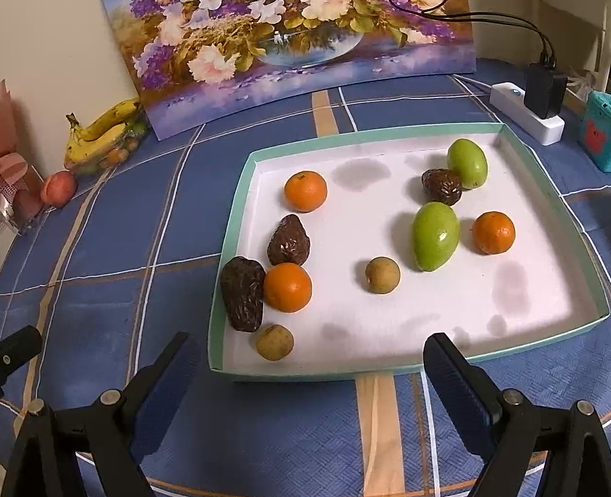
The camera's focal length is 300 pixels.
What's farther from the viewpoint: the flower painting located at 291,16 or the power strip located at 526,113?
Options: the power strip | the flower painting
the flower painting
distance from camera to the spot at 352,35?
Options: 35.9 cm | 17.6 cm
35.9 cm
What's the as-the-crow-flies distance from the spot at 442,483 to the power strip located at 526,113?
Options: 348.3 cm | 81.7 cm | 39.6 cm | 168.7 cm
39.6 cm
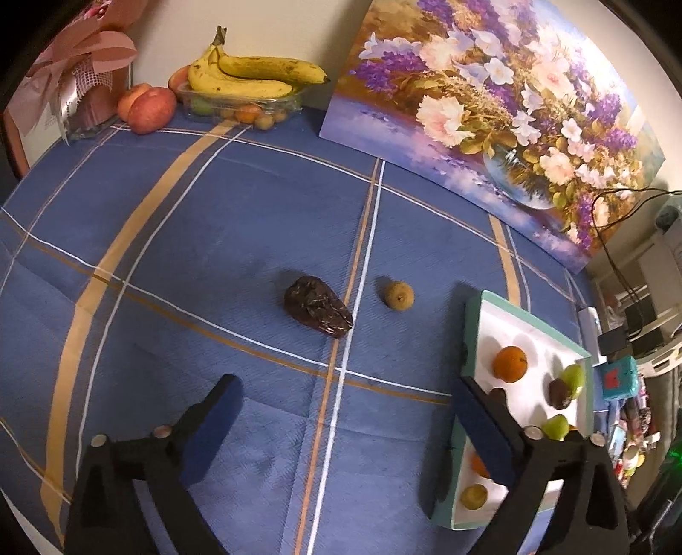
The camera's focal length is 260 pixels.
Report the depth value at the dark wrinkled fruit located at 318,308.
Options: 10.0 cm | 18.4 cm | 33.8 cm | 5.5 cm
18.4 cm
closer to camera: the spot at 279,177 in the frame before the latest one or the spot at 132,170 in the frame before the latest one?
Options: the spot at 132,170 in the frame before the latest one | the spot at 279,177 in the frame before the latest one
the spot at 279,177 in the frame before the latest one
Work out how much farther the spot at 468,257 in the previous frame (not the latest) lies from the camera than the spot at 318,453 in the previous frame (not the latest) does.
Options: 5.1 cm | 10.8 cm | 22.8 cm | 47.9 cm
5.1 cm
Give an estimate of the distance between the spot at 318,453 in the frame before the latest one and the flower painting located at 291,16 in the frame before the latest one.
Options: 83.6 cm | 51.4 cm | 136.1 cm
51.4 cm
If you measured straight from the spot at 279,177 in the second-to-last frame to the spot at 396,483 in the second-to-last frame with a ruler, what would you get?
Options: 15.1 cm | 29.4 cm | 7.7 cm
29.4 cm
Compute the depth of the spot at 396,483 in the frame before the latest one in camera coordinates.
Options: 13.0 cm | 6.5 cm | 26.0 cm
13.0 cm
